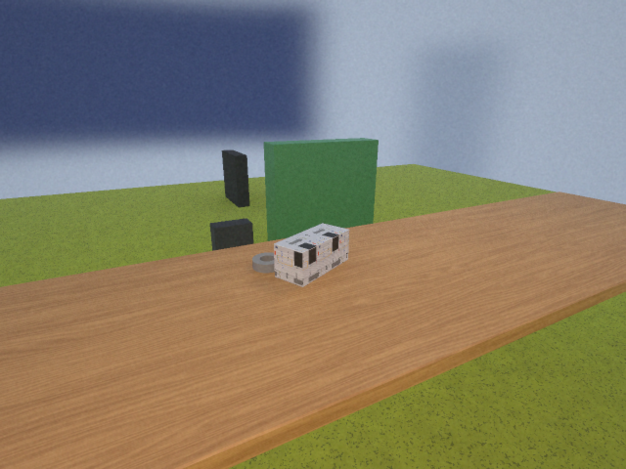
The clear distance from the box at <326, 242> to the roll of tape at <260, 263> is 0.015 m.
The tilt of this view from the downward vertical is 70°.
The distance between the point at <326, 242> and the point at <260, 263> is 0.144 m.
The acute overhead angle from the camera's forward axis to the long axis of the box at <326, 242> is 37°.
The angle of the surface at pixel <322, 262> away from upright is 0°.
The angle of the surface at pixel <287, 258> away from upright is 0°.
